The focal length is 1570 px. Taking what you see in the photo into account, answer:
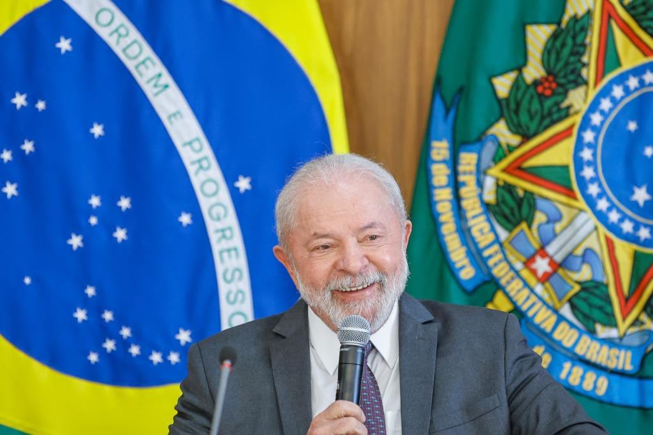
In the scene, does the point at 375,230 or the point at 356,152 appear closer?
the point at 375,230

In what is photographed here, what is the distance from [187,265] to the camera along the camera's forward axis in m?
7.09

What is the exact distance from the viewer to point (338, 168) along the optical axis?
492cm

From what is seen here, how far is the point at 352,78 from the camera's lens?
7.28m

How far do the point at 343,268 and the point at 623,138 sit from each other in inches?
86.0

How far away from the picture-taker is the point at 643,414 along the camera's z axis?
6.30 metres

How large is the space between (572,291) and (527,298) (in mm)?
207

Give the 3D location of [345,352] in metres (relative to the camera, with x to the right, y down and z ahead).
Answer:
(0.04, 0.31, 3.61)

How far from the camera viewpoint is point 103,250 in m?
7.18

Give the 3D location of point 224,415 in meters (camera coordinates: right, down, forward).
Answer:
(-0.31, 0.60, 4.75)

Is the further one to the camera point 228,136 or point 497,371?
point 228,136

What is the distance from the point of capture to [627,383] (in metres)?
6.33

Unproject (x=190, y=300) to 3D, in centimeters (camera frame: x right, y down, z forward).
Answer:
(-62, 37, 711)

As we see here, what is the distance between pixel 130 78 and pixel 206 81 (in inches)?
14.8

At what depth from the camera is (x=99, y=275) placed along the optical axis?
7168 mm

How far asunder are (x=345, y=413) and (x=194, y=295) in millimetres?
3662

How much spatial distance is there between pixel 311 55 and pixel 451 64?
0.63 metres

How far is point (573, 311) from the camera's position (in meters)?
6.50

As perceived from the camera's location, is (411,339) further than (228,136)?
No

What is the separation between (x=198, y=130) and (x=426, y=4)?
119cm

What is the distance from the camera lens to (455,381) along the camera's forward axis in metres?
4.60
